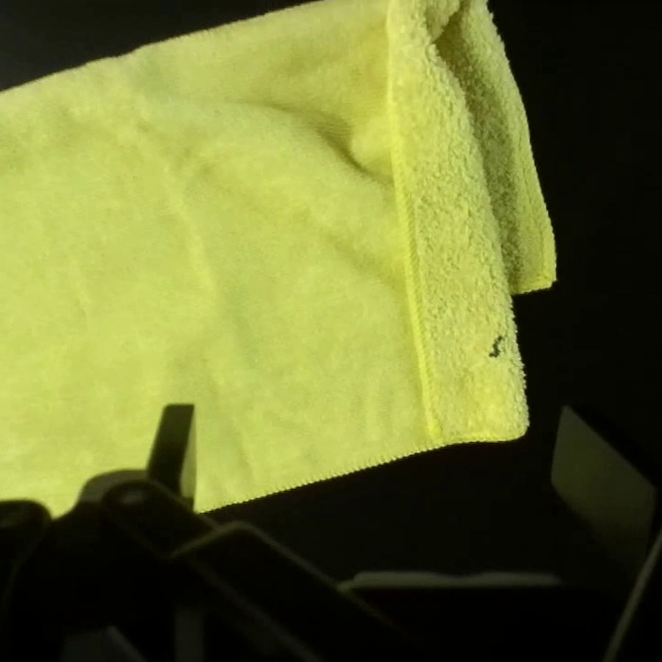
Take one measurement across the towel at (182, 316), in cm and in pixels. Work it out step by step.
Actual size ≈ 19.9 cm
Edges: (122, 56), (226, 503)
Size in the image = sqrt((226 - 122)^2 + (503 - 56)^2) = 459 px
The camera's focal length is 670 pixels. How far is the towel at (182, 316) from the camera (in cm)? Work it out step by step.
Distance from the camera = focal length * actual size / size in the image = 670 * 19.9 / 459 = 29.0 cm
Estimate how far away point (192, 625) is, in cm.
9.5
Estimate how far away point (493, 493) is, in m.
0.333
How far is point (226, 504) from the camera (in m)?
0.316
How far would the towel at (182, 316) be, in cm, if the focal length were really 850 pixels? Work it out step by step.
Distance from the camera = focal length * actual size / size in the image = 850 * 19.9 / 459 = 36.9 cm
